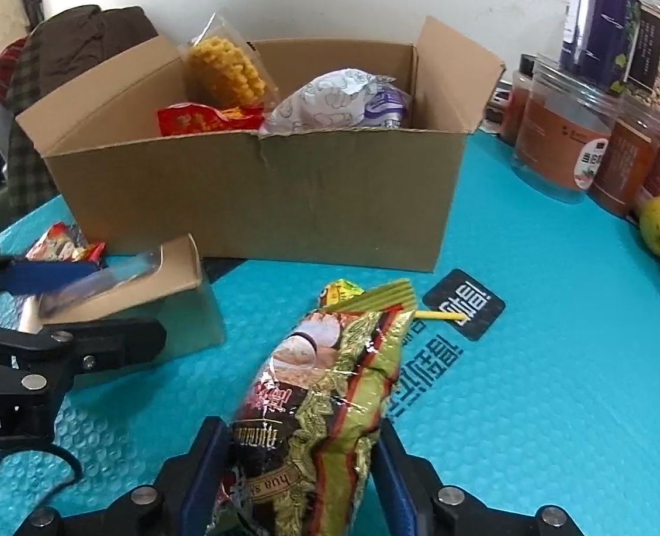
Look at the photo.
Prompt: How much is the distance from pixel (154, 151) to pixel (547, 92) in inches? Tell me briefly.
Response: 11.1 inches or so.

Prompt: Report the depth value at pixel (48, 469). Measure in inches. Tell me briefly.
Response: Around 4.5 inches.

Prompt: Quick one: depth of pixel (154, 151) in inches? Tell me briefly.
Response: About 6.0 inches.

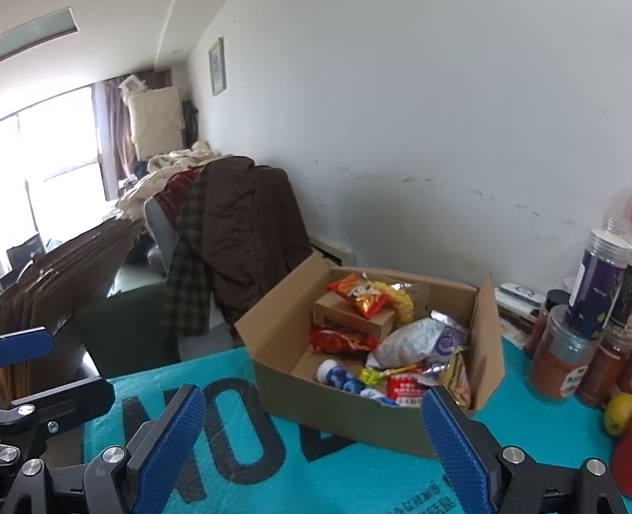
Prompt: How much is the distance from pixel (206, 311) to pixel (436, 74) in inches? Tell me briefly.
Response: 32.9 inches or so.

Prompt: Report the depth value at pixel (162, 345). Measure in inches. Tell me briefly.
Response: Around 39.7 inches.

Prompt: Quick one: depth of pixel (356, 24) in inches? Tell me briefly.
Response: About 28.7 inches.

